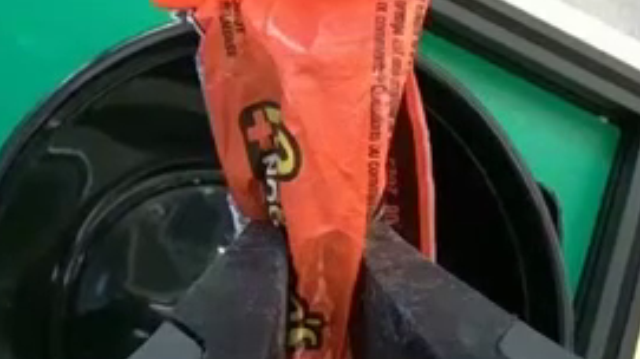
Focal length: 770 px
**From pixel <492, 22>, how far is the orange-red candy wrapper at pixel <310, 140>? Report lengths in inches.**
10.2

**Who is nearer to the camera, the orange-red candy wrapper at pixel <310, 140> or pixel <449, 10>?**
orange-red candy wrapper at pixel <310, 140>

**Say the depth of pixel <178, 343>. Report lengths in inches.**
2.8

